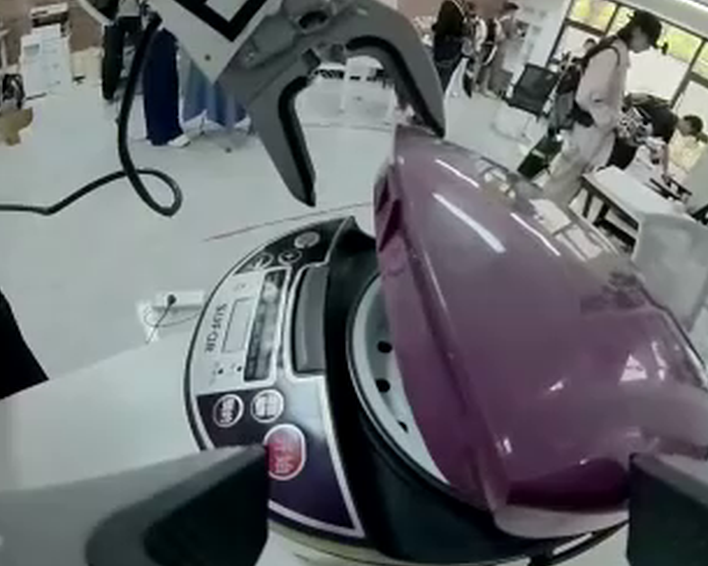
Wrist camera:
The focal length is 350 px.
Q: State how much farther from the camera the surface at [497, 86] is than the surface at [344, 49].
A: ~451.4 cm
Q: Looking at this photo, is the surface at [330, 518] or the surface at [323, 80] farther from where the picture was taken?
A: the surface at [323, 80]
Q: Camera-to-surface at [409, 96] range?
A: ~23.4 cm
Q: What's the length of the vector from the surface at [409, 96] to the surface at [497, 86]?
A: ~579.6 cm
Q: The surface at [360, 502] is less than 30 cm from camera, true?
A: yes
